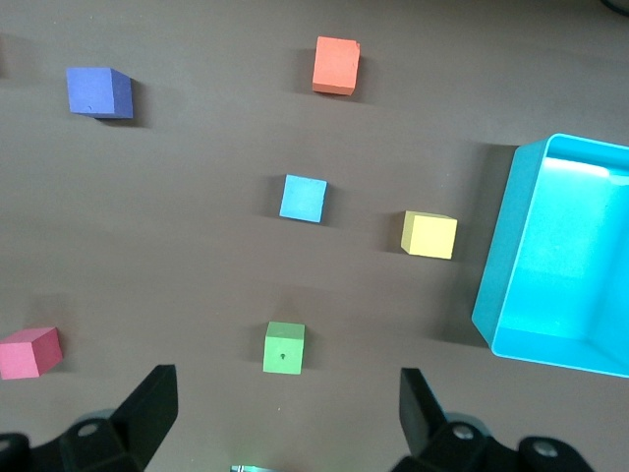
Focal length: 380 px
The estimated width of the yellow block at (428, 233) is 8 cm.
